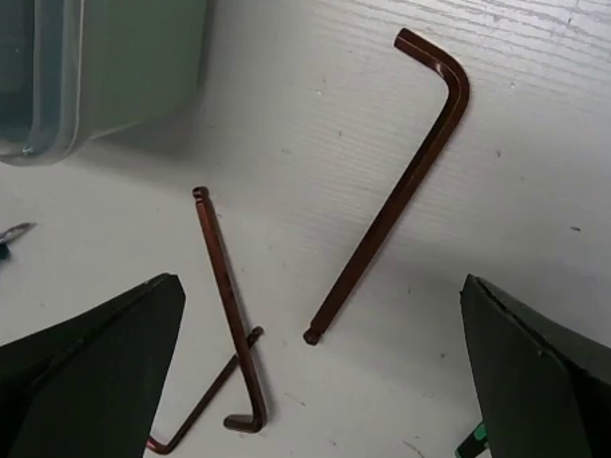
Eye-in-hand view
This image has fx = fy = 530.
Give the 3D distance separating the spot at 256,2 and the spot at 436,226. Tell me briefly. Somewhere around 14.9 centimeters.
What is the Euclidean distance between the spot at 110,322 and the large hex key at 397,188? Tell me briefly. Looks like 18.6 centimeters.
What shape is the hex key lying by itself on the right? L-shaped
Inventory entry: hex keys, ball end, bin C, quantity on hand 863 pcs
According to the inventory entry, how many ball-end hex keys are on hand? The entry lists 863 pcs on hand.
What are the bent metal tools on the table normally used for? Turning hex socket screws
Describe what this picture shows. Three dark reddish-brown hex keys lie on a pale, marked surface near a greenish plastic container, with two black gripper fingers at the bottom edges.
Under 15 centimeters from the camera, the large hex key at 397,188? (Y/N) N
